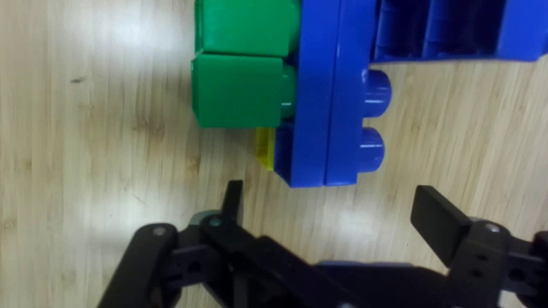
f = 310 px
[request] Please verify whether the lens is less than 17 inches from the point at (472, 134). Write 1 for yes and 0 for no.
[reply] 1
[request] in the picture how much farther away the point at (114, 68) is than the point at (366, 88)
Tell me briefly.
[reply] 1.1 inches behind.
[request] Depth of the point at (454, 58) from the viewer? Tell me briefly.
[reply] That's 5.6 inches.
